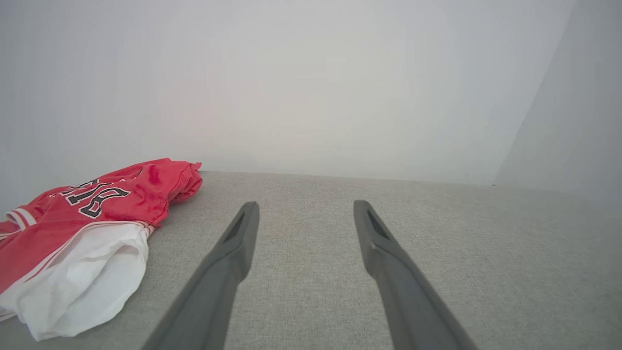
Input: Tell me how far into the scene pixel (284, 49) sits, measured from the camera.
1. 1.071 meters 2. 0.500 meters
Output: 2
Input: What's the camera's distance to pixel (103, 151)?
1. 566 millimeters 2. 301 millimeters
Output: 1
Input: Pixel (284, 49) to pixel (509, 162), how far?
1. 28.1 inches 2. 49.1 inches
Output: 1
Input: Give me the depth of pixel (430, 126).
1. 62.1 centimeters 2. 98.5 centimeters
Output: 1
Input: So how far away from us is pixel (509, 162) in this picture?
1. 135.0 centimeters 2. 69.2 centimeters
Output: 2
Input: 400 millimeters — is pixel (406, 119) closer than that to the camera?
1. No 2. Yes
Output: 1
